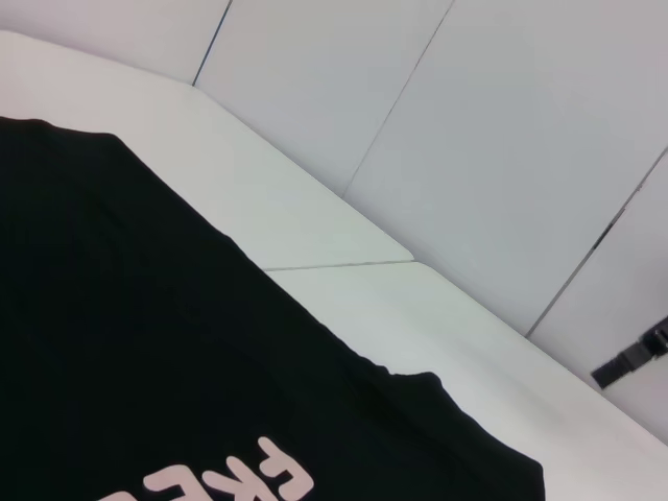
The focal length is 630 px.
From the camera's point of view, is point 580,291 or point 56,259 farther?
point 580,291

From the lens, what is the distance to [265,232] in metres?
0.76

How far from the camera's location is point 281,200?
2.930ft

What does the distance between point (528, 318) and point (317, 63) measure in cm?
54.4

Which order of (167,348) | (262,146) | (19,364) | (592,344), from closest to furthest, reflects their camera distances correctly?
(19,364), (167,348), (592,344), (262,146)

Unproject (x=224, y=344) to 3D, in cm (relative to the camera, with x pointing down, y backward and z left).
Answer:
(7.0, -49.6, 7.9)

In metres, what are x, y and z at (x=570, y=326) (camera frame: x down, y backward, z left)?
(0.101, -0.907, -0.345)

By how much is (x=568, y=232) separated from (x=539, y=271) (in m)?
0.07

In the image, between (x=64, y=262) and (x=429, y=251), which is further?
(x=429, y=251)

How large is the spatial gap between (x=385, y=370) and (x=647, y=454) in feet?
1.31

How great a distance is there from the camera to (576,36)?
0.88 meters

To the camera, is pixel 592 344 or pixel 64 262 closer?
pixel 64 262

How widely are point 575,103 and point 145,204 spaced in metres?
0.60

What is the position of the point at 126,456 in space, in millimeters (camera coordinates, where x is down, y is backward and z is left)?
(111, -353, 110)

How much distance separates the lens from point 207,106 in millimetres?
1133

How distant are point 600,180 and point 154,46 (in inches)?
29.85

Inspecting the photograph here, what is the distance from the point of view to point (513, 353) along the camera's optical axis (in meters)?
0.84

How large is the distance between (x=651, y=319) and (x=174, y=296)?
25.49 inches

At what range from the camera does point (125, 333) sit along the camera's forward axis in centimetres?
44.5

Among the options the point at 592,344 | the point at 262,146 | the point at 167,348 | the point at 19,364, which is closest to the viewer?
the point at 19,364

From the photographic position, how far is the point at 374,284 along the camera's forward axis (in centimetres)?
79.8

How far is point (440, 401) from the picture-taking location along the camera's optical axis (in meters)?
0.59

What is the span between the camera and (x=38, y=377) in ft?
1.21
